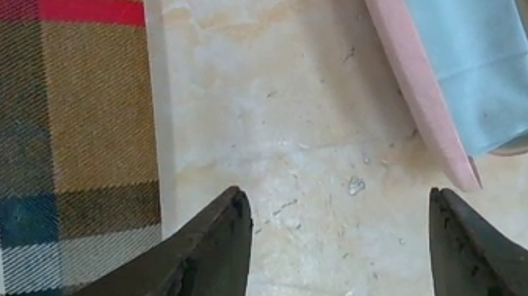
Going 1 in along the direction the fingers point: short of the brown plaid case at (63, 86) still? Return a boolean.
True
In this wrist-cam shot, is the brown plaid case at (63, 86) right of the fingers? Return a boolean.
False
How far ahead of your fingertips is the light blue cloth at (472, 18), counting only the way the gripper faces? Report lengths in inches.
That'd be 6.4 in.
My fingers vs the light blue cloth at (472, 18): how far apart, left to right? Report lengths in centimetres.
For the light blue cloth at (472, 18): 6.7 cm to the right.
